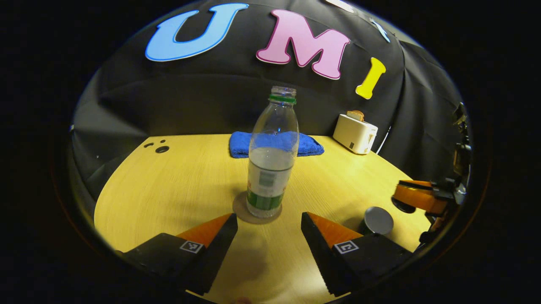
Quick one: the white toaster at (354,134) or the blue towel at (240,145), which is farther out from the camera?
The white toaster.
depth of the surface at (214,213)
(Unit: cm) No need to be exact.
21 cm.
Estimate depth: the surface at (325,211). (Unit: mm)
246 mm.
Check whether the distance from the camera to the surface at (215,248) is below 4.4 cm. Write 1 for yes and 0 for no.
0
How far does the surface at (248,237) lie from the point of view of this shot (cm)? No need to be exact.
18 cm.
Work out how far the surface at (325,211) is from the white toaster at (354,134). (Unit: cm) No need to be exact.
42 cm.
